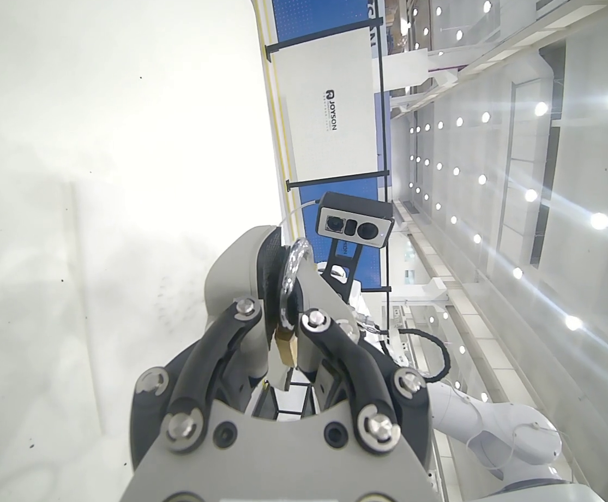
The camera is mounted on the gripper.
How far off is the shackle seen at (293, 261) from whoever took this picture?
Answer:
118 mm
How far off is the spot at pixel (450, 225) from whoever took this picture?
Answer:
5936 mm
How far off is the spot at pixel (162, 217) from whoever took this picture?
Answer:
256 mm
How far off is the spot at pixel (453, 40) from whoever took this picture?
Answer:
4719 mm
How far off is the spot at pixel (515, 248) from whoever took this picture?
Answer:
4324 mm
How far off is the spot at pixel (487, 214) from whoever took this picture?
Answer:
4894 mm
